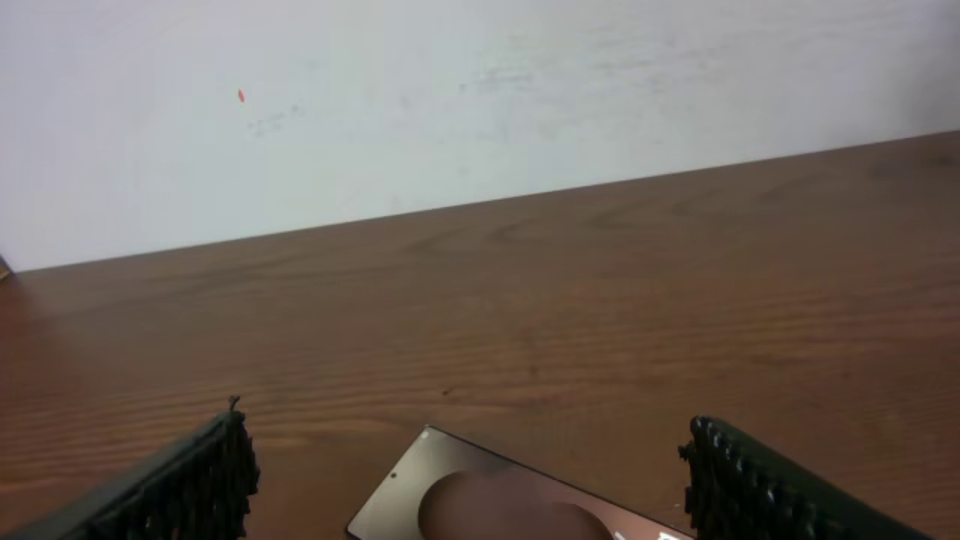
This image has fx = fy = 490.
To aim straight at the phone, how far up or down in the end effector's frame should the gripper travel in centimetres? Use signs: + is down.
15.0
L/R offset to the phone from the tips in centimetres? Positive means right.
-1.3
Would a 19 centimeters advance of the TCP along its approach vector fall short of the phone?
No.
